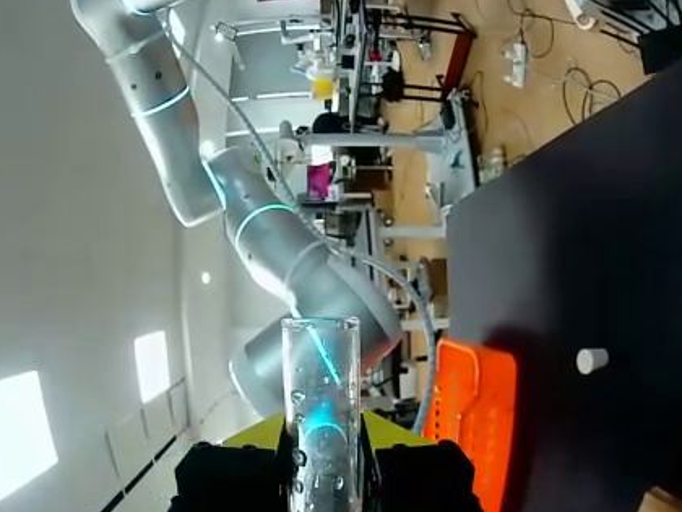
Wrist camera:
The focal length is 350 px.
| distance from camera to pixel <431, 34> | 98.9 in. |
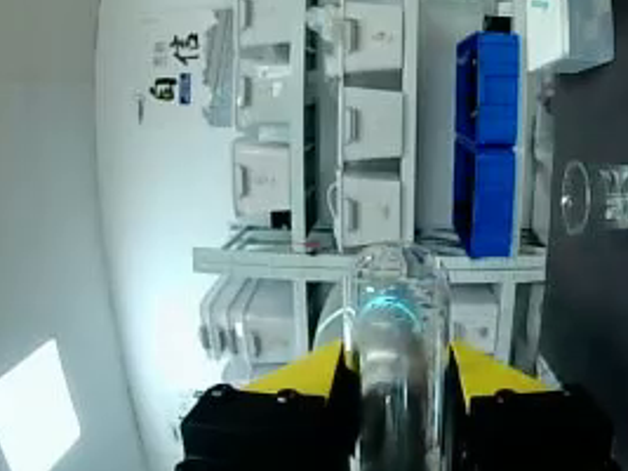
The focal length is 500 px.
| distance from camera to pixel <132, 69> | 97.2 in. |
